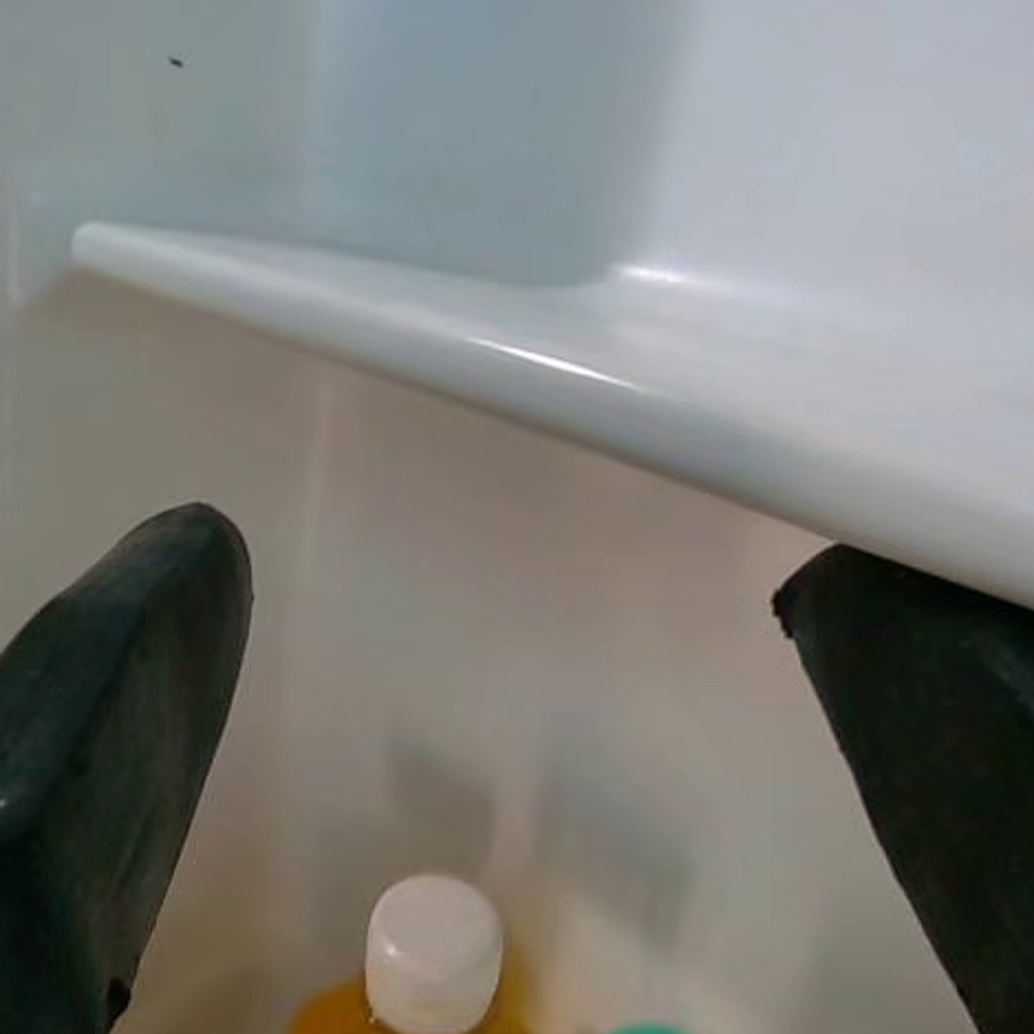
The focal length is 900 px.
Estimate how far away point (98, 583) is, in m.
0.076
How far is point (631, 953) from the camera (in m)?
0.189
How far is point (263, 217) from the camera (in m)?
0.180
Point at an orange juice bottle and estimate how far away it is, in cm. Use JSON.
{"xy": [422, 1002], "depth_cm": 17.9}
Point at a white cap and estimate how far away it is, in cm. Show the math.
Location: (435, 931)
Edges: (366, 954), (500, 964)
Apparent size = sqrt((500 - 366)**2 + (964 - 954)**2) = 134 px
True size ~ 2.9 cm
Depth = focal length * true size / apparent size = 900 * 2.9 / 134 = 19.5 cm
